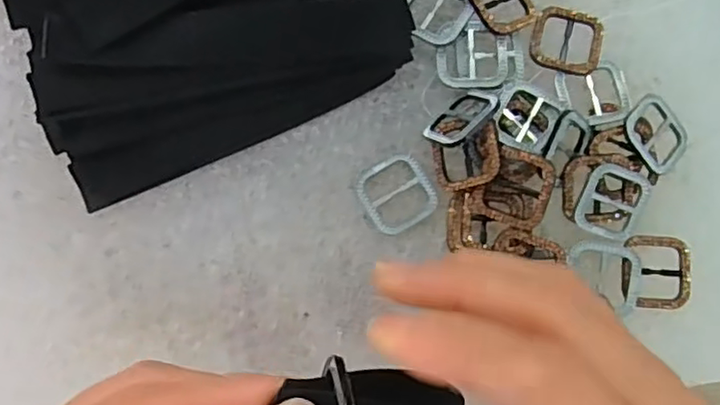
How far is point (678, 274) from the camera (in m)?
0.244
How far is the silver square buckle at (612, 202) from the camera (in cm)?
24.4
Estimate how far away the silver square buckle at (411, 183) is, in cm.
24.2
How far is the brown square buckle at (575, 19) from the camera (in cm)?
25.7
